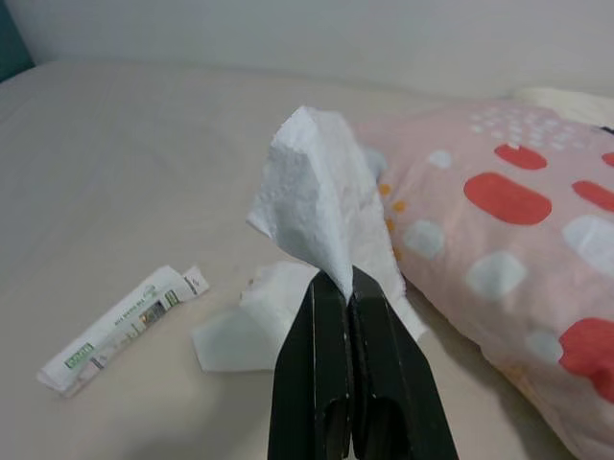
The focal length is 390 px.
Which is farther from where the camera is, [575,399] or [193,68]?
[193,68]

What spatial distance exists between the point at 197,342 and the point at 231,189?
0.769ft

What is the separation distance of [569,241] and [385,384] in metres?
0.300

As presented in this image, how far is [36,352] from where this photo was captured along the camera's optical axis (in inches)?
14.83

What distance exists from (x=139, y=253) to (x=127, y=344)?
0.409 ft

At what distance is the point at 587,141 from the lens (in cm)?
40.7

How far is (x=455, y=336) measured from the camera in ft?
1.227

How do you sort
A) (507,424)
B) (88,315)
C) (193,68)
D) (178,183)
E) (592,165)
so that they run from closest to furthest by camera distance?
1. (507,424)
2. (592,165)
3. (88,315)
4. (178,183)
5. (193,68)

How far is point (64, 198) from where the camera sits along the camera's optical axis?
1.797 feet

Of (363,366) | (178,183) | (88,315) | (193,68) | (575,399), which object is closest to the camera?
(363,366)

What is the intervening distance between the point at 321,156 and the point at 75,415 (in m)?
0.358

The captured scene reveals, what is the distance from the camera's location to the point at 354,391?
0.071 meters

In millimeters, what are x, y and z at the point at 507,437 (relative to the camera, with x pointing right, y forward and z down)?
(164, 322, 174)

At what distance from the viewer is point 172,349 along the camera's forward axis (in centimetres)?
36.9

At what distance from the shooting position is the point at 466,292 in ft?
1.064

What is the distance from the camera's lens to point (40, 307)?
0.414 m

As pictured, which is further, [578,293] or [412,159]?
[412,159]

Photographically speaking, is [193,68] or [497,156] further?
[193,68]

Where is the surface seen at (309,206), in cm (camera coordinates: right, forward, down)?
(0.0, 9.7, -0.5)

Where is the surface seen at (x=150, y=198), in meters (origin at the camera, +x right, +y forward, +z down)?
(-0.219, 0.535, -0.040)

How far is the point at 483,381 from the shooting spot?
1.145 ft

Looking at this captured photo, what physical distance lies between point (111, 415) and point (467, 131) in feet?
1.434

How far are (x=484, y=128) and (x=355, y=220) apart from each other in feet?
1.177
